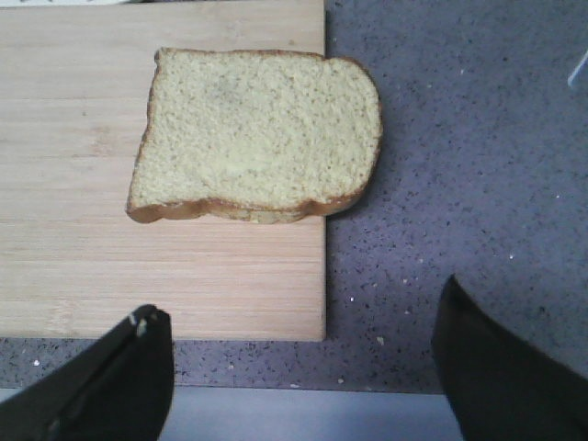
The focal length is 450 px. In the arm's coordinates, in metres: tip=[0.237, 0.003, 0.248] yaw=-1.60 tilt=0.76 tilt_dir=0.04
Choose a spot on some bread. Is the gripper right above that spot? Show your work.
Bread: pixel (264, 137)
Spot straight below the gripper: (320, 369)
Gap right in the image ≈ -0.028 m
Gap up in the image ≈ 0.126 m
Image right, in the arm's axes = (cos(yaw), sin(yaw)) = (cos(-1.60), sin(-1.60)) = (-0.029, -1.000)
Image up, in the arm's axes = (-sin(yaw), cos(yaw)) = (1.000, -0.029)
Move = gap right × image right + gap up × image up = -0.028 × (-0.029, -1.000) + 0.126 × (1.000, -0.029) = (0.127, 0.024) m
New position = tip + move = (0.237, 0.003) + (0.127, 0.024) = (0.364, 0.027) m
Length of the move = √(0.127² + 0.024²) = 0.129 m
Lined up (within 0.02 m)? 0.129 ≥ 0.02, so no
